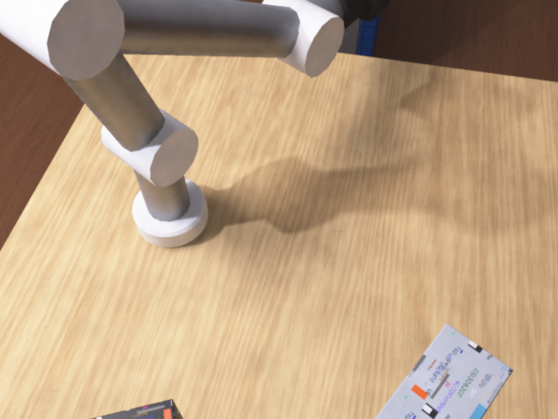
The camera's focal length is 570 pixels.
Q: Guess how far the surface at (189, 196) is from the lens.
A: 0.78 metres
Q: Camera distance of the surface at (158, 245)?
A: 0.78 metres
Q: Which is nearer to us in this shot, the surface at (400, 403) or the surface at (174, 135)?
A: the surface at (400, 403)
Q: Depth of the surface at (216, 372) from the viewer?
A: 0.68 metres
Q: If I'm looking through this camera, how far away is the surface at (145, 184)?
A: 0.70 metres
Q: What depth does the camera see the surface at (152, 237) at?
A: 0.76 metres
